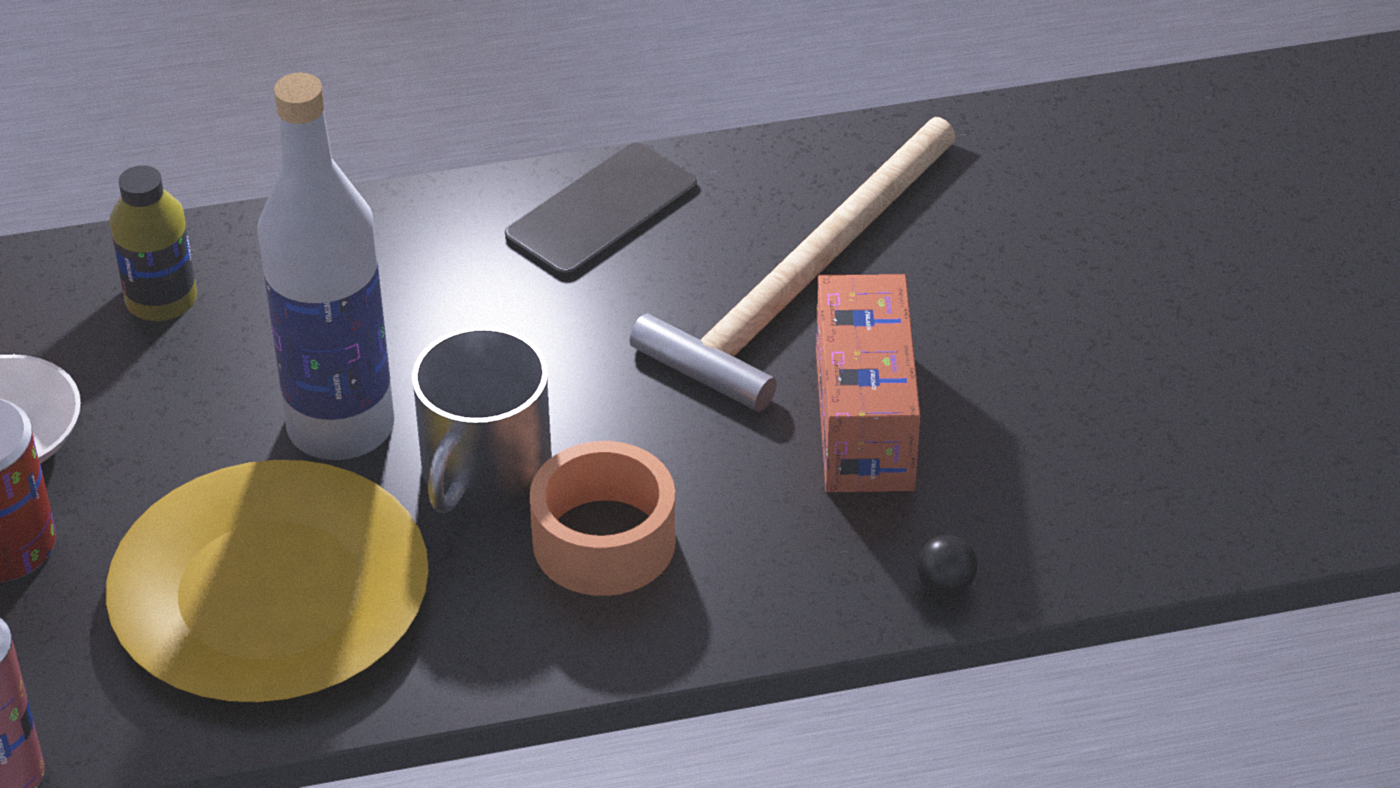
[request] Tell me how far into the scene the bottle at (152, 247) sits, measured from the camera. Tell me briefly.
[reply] Somewhere near 2.10 meters.
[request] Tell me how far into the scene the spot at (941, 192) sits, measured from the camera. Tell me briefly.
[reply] Somewhere near 2.25 meters.
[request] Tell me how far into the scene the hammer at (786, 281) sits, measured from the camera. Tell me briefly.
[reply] Somewhere near 2.15 meters.
